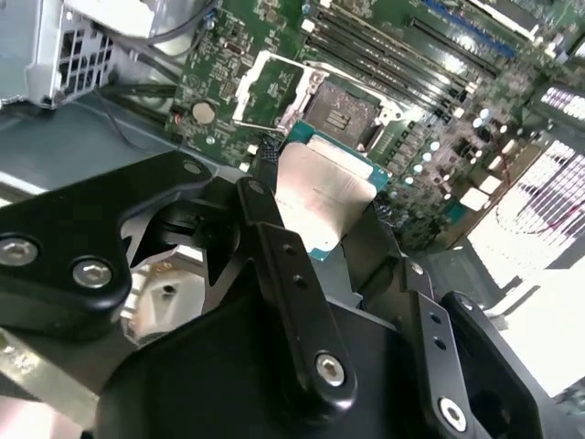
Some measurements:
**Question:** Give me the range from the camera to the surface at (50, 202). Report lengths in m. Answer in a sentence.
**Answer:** It's roughly 0.071 m from the lens.

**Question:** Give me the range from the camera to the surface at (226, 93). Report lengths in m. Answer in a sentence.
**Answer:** It's roughly 0.328 m from the lens.

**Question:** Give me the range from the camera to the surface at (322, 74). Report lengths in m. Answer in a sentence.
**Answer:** It's roughly 0.312 m from the lens.

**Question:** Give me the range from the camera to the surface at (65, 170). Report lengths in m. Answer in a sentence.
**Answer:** It's roughly 0.243 m from the lens.

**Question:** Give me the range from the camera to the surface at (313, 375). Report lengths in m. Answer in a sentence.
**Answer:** It's roughly 0.059 m from the lens.

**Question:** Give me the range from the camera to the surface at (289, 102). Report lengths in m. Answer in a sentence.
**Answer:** It's roughly 0.330 m from the lens.

